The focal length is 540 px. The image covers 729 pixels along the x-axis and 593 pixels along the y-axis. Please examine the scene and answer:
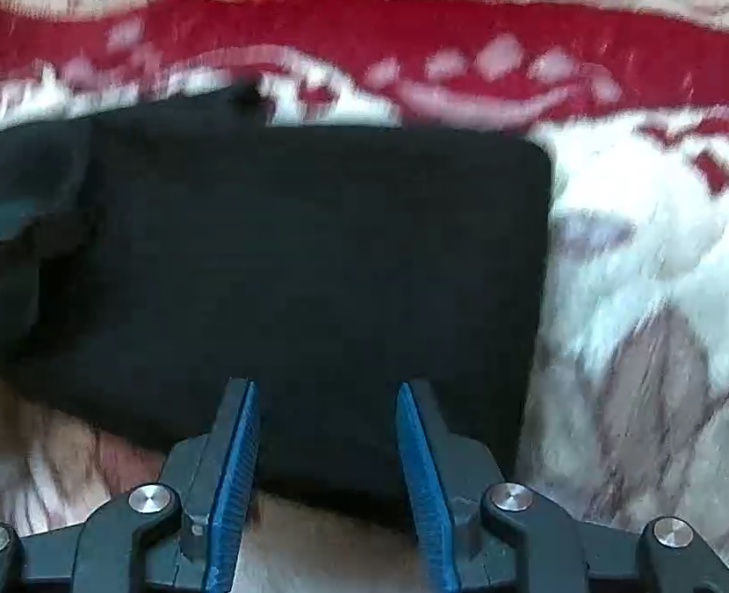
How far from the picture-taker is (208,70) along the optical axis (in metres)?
0.283

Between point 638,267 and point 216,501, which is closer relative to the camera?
point 216,501

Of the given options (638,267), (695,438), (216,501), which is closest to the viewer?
(216,501)

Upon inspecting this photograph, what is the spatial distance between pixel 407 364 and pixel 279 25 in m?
0.249

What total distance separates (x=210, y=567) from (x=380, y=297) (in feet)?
0.309

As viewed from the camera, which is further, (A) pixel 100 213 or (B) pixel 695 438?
(A) pixel 100 213

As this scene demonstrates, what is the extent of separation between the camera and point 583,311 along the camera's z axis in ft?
0.532

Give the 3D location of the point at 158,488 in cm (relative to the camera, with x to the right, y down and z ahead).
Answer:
(-3.2, 3.1, 7.9)

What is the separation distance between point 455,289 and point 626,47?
6.92 inches

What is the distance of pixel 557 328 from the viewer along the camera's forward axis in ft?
0.538

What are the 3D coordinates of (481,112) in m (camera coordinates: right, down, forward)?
(0.052, -0.079, 0.222)

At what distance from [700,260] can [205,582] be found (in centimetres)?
17.7

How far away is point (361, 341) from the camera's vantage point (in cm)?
14.7

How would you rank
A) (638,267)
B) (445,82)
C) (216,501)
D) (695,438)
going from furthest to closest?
(445,82)
(638,267)
(695,438)
(216,501)

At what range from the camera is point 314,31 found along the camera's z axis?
0.286 m

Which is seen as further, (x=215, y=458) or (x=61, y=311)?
(x=61, y=311)

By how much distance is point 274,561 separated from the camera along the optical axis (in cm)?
15.6

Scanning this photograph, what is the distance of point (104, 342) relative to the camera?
0.163 m

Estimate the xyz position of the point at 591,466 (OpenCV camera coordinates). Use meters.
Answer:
(0.067, 0.050, 0.143)

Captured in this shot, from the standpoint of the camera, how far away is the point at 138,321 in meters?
0.164

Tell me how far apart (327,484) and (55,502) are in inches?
5.10

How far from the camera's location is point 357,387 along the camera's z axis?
143mm

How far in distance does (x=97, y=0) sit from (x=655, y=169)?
1.942ft
